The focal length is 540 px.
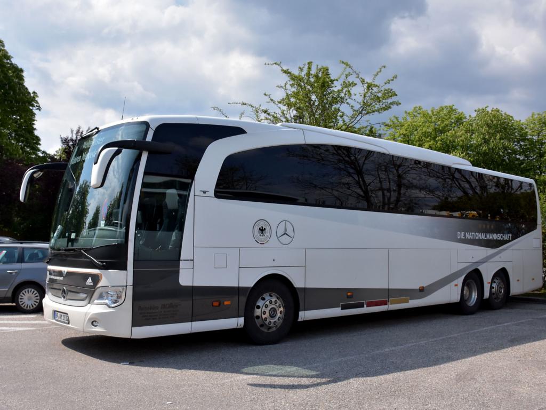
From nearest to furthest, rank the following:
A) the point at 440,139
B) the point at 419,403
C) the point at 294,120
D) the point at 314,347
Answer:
the point at 419,403, the point at 314,347, the point at 294,120, the point at 440,139

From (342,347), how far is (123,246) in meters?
3.83

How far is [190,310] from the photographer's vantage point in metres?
7.79

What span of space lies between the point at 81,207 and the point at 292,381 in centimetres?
403

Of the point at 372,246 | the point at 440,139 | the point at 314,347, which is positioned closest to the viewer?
the point at 314,347

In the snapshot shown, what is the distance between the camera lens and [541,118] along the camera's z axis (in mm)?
49499

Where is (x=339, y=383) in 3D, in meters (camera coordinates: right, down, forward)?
(0.79, 2.11, 6.36)

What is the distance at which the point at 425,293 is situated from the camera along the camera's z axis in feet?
38.6

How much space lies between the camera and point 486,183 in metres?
14.0

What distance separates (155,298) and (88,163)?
2.45 meters

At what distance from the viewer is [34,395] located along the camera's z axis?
5.77m

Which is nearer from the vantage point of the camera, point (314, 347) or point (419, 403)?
point (419, 403)

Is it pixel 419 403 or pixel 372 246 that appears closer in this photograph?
pixel 419 403

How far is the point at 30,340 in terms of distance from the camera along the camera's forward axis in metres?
8.99

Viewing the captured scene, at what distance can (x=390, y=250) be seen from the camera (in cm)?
1093

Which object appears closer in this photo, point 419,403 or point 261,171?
point 419,403

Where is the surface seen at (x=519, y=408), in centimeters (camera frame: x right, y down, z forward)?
(252, 208, 547)

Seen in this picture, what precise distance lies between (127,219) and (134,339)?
280 centimetres

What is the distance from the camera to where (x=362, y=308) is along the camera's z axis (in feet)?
33.7

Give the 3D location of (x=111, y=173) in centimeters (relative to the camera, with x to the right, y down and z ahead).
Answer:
(-233, -45, 781)

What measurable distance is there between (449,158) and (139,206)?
8.39m

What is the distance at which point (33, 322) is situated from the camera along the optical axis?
11218mm

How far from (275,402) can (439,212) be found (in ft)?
25.8
